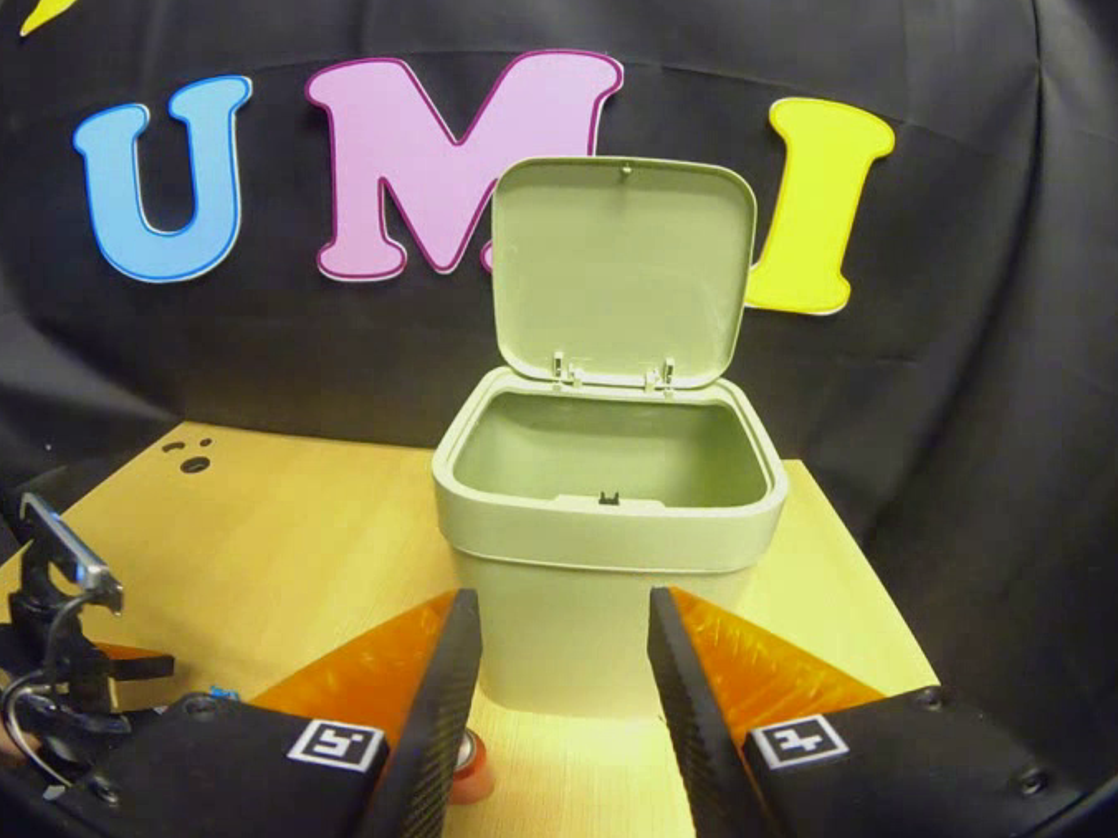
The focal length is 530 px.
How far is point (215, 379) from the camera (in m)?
0.711
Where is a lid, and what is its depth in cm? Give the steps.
Pixel: (621, 228)
Edges: (493, 265), (746, 277)
Apparent size = sqrt((746 - 493)**2 + (277 - 265)**2) = 253 px
Actual size ~ 19.1 cm
Distance from the camera = focal length * actual size / apparent size = 530 * 19.1 / 253 = 40.0 cm
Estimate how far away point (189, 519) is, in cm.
57.4
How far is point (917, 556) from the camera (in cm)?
67.9
